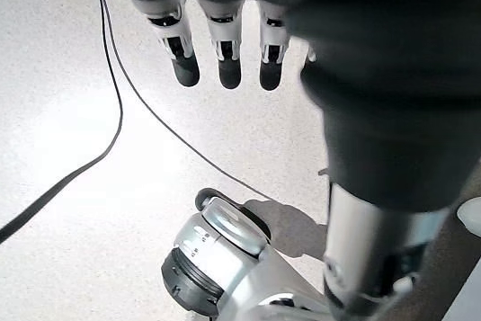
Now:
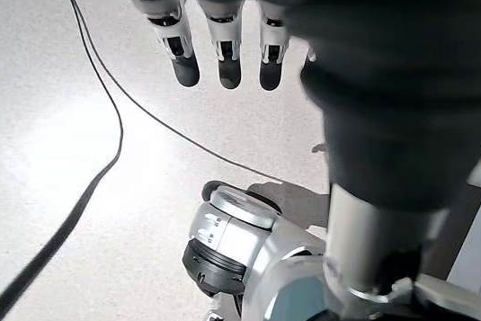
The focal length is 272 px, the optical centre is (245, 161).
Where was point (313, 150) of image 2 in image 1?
[315, 174]
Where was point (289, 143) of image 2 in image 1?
[291, 163]
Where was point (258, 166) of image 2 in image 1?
[256, 182]
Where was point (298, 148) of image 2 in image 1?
[298, 169]
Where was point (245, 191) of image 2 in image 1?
[240, 206]
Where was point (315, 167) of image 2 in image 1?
[313, 191]
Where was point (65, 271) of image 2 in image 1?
[48, 256]
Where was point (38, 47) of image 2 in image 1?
[62, 36]
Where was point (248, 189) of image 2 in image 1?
[243, 204]
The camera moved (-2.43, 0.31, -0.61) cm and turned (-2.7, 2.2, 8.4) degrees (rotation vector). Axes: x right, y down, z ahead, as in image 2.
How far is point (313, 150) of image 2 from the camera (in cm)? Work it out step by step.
Same point in image 1: (315, 174)
Lens distortion: small
With the camera's turn undone = (315, 174) rotated by (2.7, -2.2, -8.4) degrees = (304, 152)
Disparity in x = 304 - 313 = -9 px, too small to triangulate
Depth ≈ 66.5 cm
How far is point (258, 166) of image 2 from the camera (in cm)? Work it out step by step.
Same point in image 1: (256, 182)
Lens distortion: small
With the camera's turn undone = (256, 182) rotated by (2.7, -2.2, -8.4) degrees = (248, 168)
Disparity in x = 248 - 258 = -10 px
Pixels from centre = 248 - 245 = 3 px
Depth = (focal length · move right - pixels from centre · move ahead) / disparity = (272 · (-2.43) - 3 · (-0.61)) / (-10) = (-660.96 - (-1.83)) / (-10) = -659.13 / (-10) = 65.9 cm
